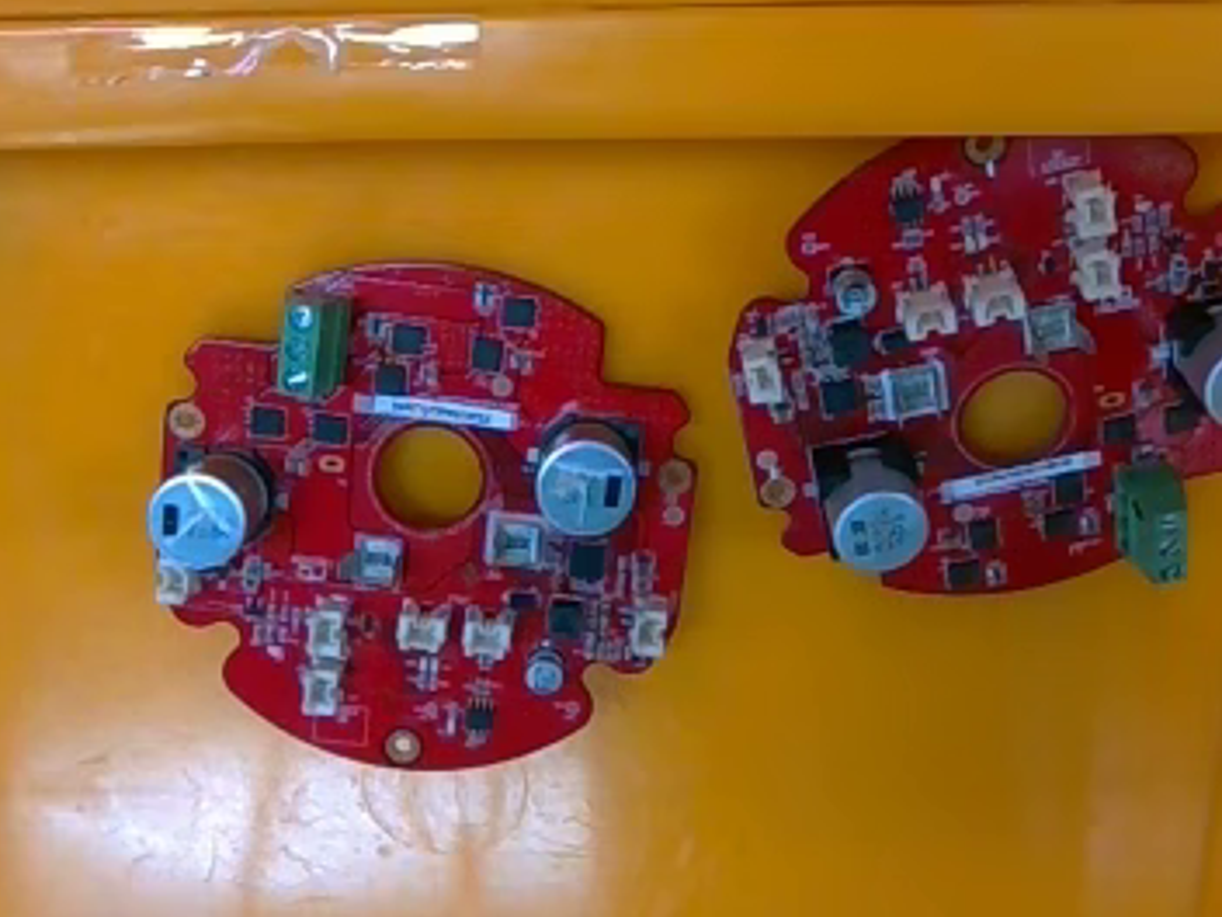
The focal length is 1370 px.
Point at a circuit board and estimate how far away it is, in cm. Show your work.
Location: (348, 626)
Edges: (165, 478), (684, 553)
Size in pixels = √((684 − 165)² + (553 − 478)²) = 524 px
True size ≈ 8.7 cm
Distance from the camera = focal length × true size / size in pixels = 1370 × 8.7 / 524 = 22.7 cm
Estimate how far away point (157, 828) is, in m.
0.27
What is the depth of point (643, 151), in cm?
22.4
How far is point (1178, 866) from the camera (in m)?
0.27
